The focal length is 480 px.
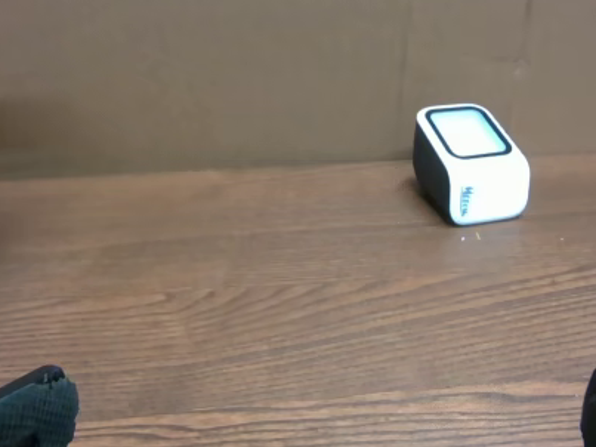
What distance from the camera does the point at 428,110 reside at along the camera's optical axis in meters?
0.517

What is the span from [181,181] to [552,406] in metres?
0.460

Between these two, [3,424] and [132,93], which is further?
[132,93]

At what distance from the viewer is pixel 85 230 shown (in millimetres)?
499

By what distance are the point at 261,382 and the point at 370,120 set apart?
1.300 ft

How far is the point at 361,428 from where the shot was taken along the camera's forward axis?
0.927 ft

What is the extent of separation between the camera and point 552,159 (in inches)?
24.39

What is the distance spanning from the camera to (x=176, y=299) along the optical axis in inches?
15.58

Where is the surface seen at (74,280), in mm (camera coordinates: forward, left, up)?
(424, 193, -49)

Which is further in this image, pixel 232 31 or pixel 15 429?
pixel 232 31

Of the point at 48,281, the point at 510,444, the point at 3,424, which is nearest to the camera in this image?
the point at 3,424

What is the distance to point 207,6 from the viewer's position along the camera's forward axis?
1.786 feet

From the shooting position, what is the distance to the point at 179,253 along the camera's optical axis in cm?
45.6

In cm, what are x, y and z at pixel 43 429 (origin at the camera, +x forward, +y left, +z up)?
(8.9, 4.6, -3.7)

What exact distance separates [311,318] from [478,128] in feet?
0.928

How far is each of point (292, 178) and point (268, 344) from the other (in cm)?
28.2

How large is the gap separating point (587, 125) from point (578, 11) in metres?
0.150

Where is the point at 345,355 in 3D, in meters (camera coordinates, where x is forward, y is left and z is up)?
(0.334, -0.033, -0.092)

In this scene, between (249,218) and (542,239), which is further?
(249,218)

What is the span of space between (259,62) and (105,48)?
178mm

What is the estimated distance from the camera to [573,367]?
12.39 inches

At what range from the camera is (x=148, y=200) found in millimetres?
555

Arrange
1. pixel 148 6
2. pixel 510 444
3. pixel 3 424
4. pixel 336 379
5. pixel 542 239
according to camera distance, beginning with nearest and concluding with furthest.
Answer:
1. pixel 3 424
2. pixel 510 444
3. pixel 336 379
4. pixel 542 239
5. pixel 148 6
